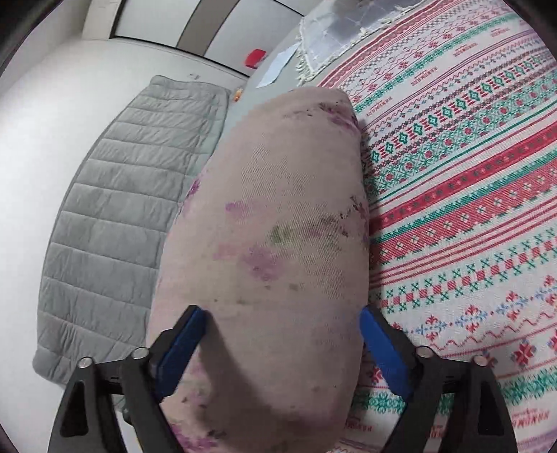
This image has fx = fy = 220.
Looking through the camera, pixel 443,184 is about 132 millimeters away.
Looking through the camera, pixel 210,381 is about 92 millimeters away.
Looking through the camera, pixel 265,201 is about 138 millimeters away.
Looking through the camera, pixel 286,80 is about 539 millimeters away.
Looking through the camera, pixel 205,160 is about 956 millimeters away.
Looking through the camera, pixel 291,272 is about 121 millimeters away.
